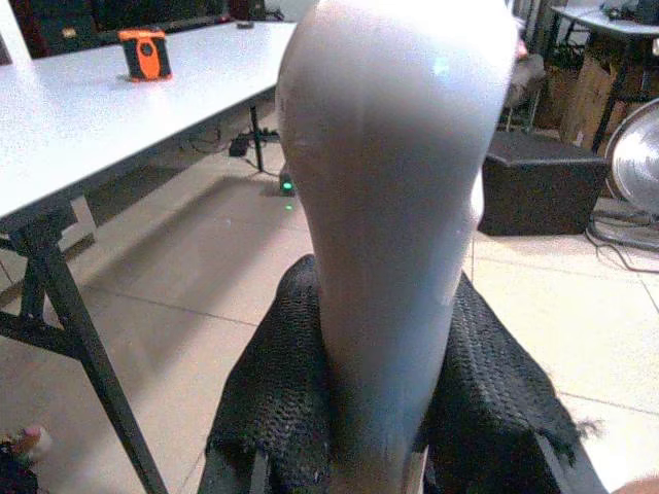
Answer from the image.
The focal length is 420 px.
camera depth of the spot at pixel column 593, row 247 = 1397 mm.
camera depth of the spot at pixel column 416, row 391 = 61 mm.
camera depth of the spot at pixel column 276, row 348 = 62 mm.
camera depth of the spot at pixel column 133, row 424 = 589 mm.
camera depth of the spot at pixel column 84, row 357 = 502 mm.
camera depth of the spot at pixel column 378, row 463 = 68 mm.
